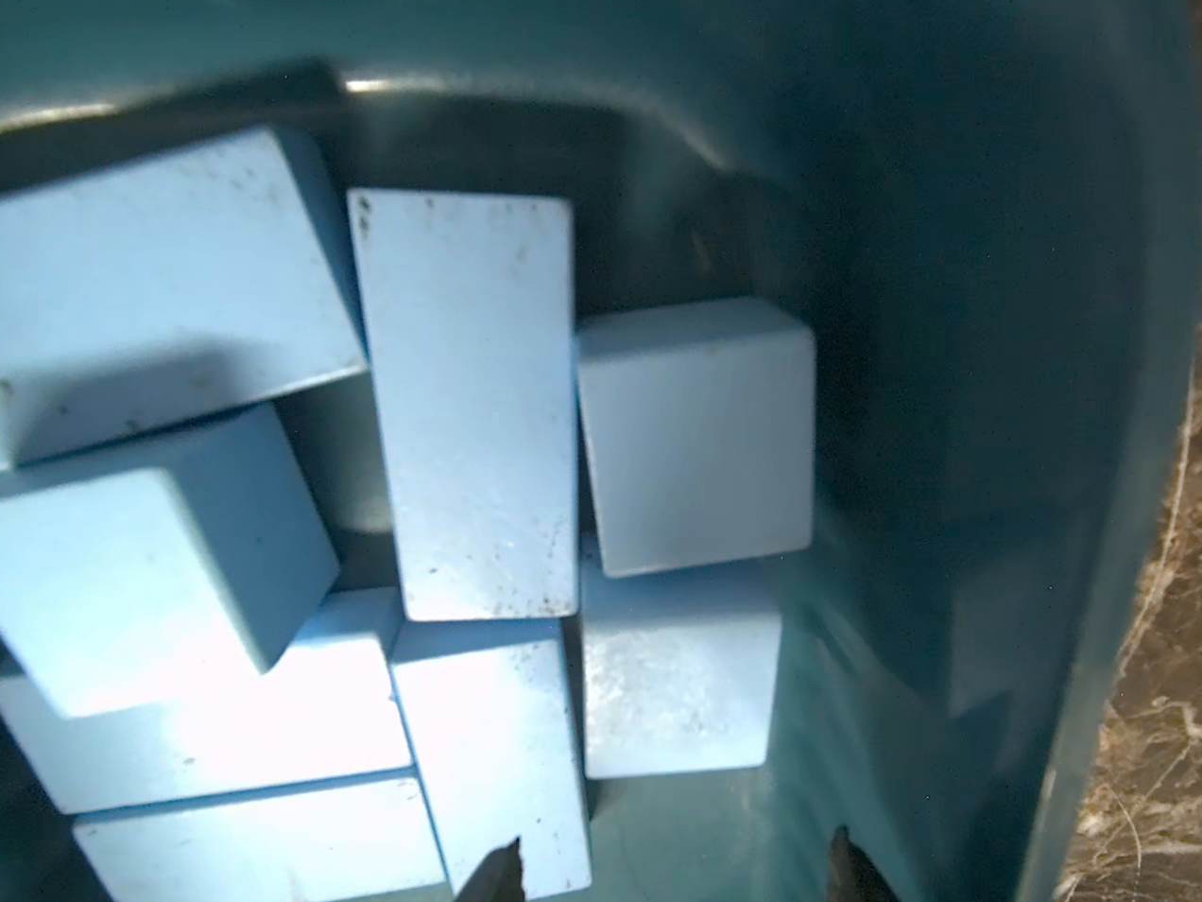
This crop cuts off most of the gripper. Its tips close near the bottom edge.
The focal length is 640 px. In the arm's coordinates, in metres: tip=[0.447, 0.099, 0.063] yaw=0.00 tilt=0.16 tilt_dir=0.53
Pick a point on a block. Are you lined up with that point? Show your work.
Block: pixel (96, 307)
Spot straight below the gripper: (641, 691)
Error right in the picture ~ -0.070 m
Error up in the picture ~ 0.074 m
Picture right, in the arm's axes = (cos(yaw), sin(yaw)) = (cos(0.00), sin(0.00)) = (1.000, 0.000)
Picture up, in the arm's axes = (-sin(yaw), cos(yaw)) = (0.000, 1.000)
Move = error right * picture right + error up * picture up = -0.070 * (1.000, 0.000) + 0.074 * (0.000, 1.000) = (-0.070, 0.074) m
Target = tip + move = (0.447, 0.099) + (-0.070, 0.074) = (0.377, 0.173) m
Distance to move = sqrt((-0.070)**2 + 0.074**2) = 0.102 m
Lined up (within 0.02 m)? 0.102 >= 0.02, so no
